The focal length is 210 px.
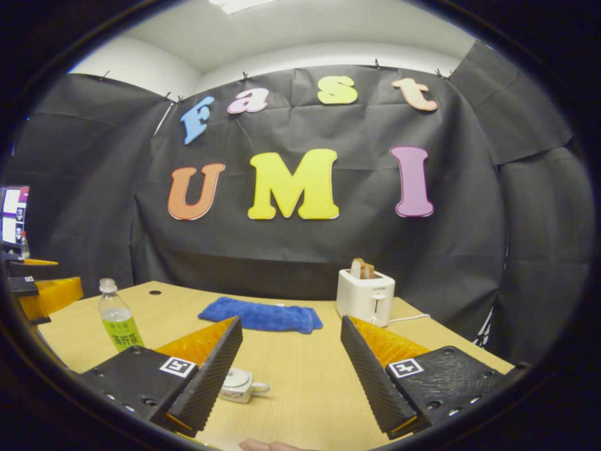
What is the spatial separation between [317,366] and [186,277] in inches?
29.64

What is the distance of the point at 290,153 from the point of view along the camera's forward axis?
779 millimetres

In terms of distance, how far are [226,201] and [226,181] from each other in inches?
4.05

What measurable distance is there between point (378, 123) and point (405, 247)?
569mm

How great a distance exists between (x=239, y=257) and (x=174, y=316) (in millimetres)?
356

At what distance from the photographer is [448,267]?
24.40 inches

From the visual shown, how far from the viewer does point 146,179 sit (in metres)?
0.90

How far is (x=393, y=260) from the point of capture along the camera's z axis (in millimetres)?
681

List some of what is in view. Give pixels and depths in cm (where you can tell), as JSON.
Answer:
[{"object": "white teapot", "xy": [240, 384], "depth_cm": 17.8}, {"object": "bottle", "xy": [118, 321]}]

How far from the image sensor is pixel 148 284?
2.491ft

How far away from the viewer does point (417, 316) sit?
1.646ft

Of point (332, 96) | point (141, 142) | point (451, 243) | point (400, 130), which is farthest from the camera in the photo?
point (141, 142)

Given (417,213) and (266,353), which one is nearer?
(266,353)

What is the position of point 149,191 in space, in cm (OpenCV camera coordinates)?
(-79.9, -22.9, 87.9)

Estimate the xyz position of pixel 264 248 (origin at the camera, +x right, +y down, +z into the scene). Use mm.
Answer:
(-132, 93, 751)

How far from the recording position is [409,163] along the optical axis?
0.66 m

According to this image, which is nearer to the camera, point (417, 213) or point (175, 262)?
point (417, 213)

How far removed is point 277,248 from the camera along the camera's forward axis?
29.23 inches
